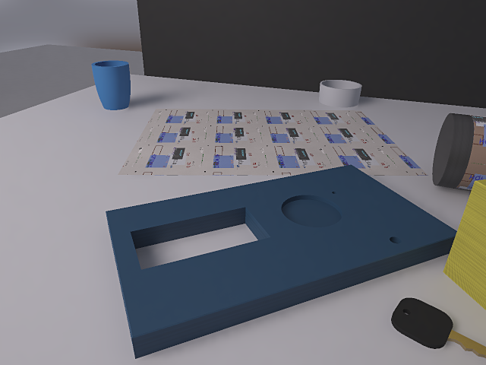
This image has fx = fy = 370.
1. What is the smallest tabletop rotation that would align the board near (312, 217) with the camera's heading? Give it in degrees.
approximately 66°
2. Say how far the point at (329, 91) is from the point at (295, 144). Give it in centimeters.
approximately 17.3 cm
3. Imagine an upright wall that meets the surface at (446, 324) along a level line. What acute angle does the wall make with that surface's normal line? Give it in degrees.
approximately 0°
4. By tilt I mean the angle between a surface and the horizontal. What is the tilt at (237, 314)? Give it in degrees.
approximately 90°
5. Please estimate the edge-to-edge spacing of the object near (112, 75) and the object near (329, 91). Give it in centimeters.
approximately 28.1 cm
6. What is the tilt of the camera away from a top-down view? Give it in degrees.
approximately 62°
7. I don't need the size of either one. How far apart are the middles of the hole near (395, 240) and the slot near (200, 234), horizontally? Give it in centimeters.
approximately 12.7 cm
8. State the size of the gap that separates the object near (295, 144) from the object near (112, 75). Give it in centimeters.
approximately 4.0 cm
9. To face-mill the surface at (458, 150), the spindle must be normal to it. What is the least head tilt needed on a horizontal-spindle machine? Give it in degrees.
approximately 21°
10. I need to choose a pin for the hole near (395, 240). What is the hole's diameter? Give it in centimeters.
approximately 0.7 cm
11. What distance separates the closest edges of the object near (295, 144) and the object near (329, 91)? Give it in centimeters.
approximately 1.5 cm
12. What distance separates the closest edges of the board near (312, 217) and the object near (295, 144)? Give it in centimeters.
approximately 0.6 cm
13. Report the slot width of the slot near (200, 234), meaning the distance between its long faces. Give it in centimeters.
approximately 4.0 cm
